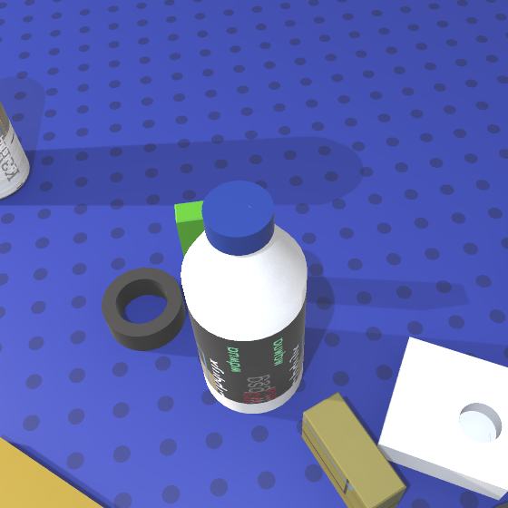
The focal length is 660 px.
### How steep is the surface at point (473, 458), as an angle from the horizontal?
0 deg.

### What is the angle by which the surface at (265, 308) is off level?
61 deg.

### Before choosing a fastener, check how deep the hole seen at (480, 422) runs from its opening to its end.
12 millimetres.

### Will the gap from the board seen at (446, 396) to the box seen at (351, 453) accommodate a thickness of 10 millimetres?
No.

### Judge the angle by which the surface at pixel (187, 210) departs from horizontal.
0 deg.

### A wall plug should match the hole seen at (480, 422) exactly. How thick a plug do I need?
22 millimetres.

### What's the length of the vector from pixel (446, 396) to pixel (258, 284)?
143 millimetres.

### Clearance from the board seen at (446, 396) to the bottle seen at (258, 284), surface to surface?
52 millimetres.

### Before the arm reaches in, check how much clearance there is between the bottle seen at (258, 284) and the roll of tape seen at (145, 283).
23 millimetres.

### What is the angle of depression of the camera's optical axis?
55 deg.

